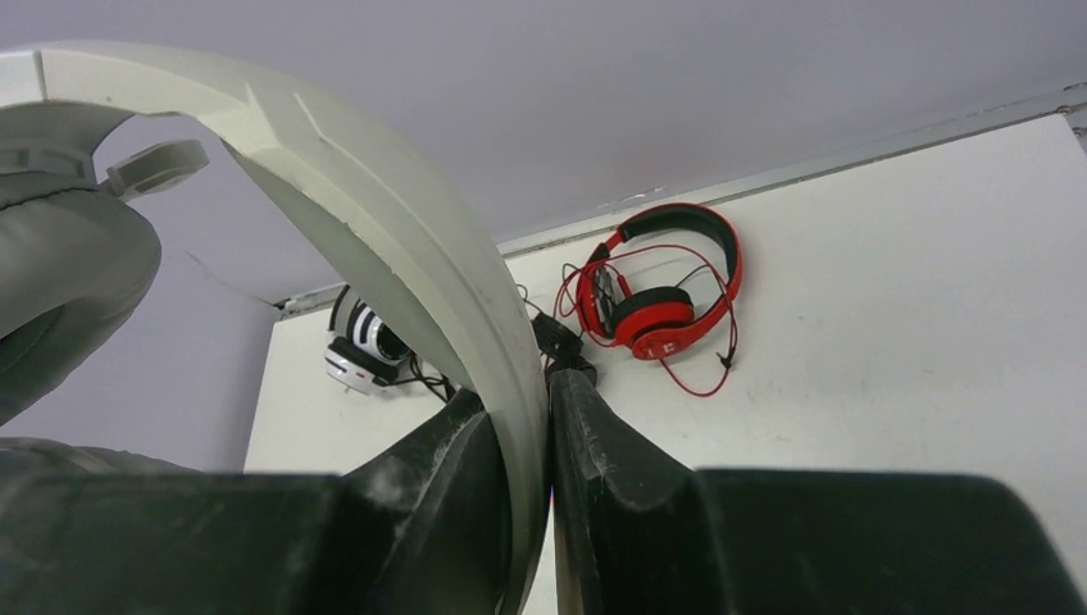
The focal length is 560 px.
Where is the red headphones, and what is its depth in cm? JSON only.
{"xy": [650, 323], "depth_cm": 57.1}
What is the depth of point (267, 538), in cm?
3.0
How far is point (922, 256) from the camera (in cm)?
55.2
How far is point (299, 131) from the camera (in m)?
0.083
